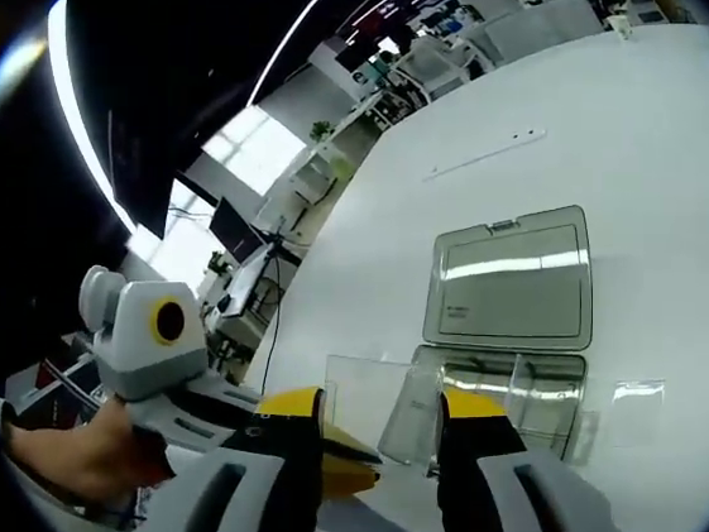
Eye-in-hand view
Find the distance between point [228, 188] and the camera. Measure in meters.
3.828 m
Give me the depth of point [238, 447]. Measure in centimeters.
5.6 cm
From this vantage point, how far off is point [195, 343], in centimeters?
14.5 cm
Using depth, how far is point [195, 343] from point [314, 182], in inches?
175.6 in
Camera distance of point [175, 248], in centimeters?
314.5 cm
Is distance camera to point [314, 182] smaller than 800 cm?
yes
